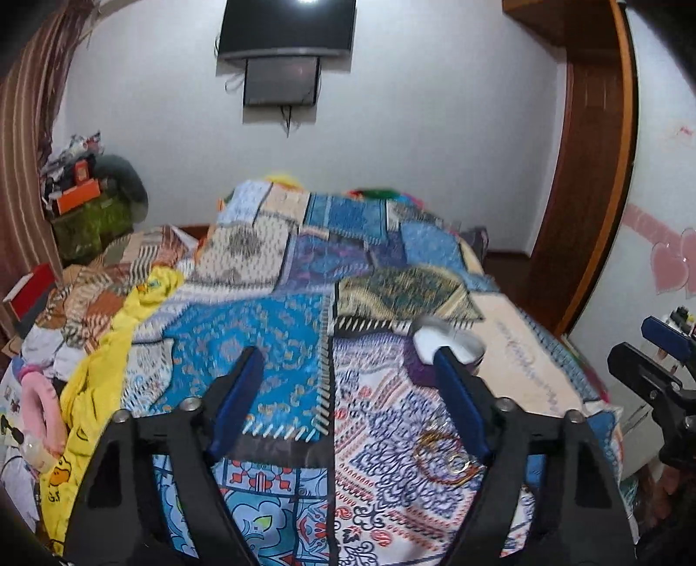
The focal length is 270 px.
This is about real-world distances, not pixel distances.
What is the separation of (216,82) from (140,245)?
100.7cm

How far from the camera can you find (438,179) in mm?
1613

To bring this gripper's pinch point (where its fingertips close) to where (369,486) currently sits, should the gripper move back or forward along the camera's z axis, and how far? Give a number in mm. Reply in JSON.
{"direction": "forward", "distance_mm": 47}

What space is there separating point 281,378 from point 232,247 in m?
0.45

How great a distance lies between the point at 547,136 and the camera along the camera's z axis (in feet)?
4.85

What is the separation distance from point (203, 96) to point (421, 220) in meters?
1.39

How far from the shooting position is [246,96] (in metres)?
1.09

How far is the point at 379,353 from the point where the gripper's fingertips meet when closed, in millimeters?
200

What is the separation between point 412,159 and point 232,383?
1.70m

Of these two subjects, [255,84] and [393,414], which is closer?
[393,414]

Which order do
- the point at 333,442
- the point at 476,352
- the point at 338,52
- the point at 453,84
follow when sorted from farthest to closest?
1. the point at 453,84
2. the point at 338,52
3. the point at 476,352
4. the point at 333,442

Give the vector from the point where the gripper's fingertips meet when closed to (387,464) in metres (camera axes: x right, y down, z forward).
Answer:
(0.035, 0.130, 0.067)

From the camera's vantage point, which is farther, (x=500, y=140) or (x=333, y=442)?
(x=500, y=140)

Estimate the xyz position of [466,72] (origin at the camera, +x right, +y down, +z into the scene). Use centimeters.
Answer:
(76.0, -134.5, 120.4)

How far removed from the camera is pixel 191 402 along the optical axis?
0.07m

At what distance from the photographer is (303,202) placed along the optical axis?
2.740 ft

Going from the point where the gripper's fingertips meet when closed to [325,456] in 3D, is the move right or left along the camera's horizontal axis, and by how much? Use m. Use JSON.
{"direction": "left", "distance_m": 0.021}

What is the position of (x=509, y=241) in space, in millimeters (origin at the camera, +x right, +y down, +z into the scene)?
(1387, -341, 1993)

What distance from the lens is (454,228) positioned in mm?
1834

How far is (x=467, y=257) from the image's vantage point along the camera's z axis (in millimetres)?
807

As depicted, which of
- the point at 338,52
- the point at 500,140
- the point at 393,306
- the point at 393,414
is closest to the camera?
the point at 393,414

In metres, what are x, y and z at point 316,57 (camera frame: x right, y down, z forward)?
(-0.173, -1.179, 1.041)

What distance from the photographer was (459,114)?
1372 millimetres

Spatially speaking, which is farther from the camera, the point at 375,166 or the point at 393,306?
the point at 375,166

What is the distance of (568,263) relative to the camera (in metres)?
1.51

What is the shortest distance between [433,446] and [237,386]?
212mm

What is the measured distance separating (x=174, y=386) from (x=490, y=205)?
6.931 ft
